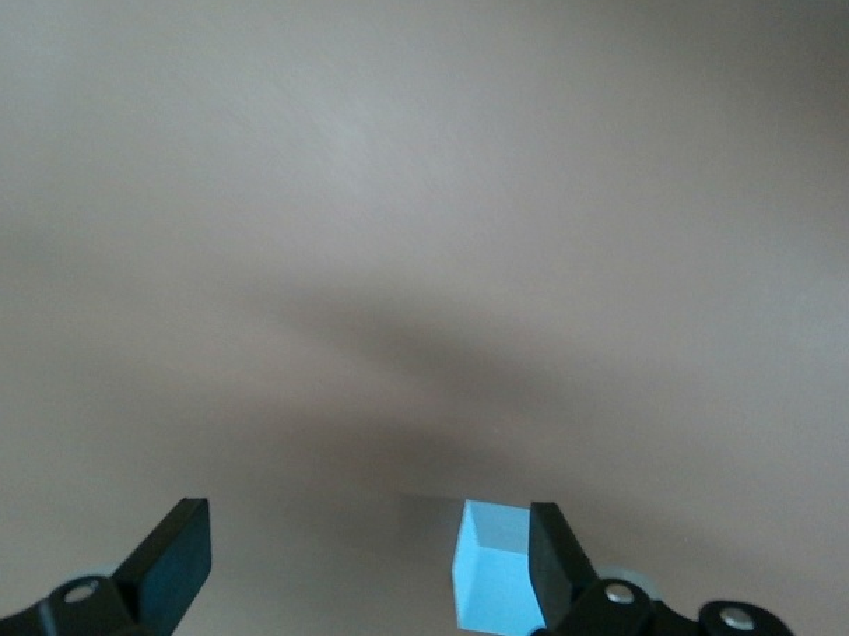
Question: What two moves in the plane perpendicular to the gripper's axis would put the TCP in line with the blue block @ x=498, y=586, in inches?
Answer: Aligning the claw with the blue block @ x=498, y=586 in gripper coordinates takes 2.6 in to the right and 4.8 in down.

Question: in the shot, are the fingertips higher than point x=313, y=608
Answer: Yes.

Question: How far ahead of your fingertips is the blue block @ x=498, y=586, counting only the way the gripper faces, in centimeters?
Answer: The fingertips would draw even with the blue block @ x=498, y=586 after a forward move of 15.5 cm.

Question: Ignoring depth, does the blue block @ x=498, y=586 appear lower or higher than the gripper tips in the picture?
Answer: The blue block @ x=498, y=586 is lower in the picture.

